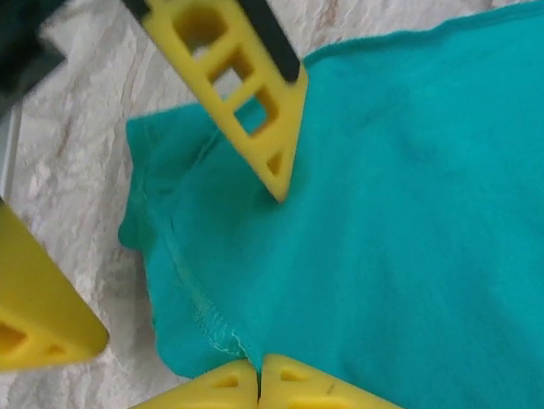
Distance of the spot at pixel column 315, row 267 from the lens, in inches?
About 6.2 in from the camera.

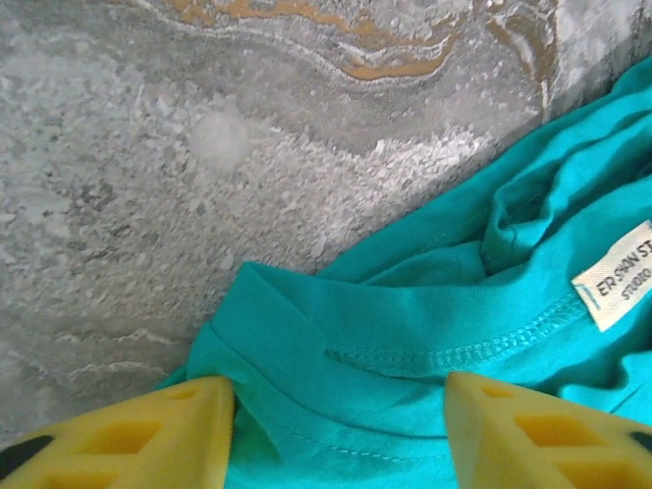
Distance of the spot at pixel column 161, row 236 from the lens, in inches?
About 3.3 in from the camera.

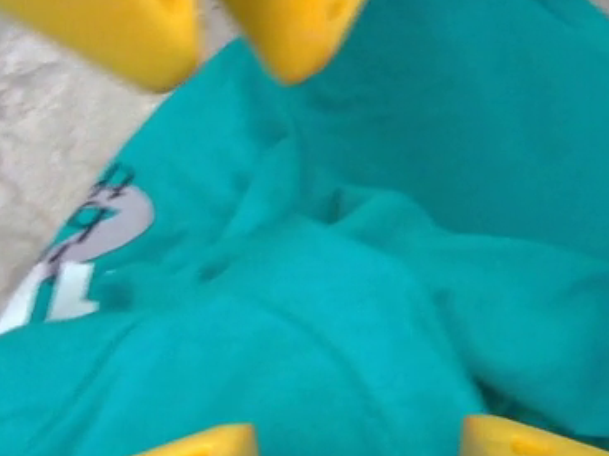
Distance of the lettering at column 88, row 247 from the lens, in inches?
About 10.3 in from the camera.

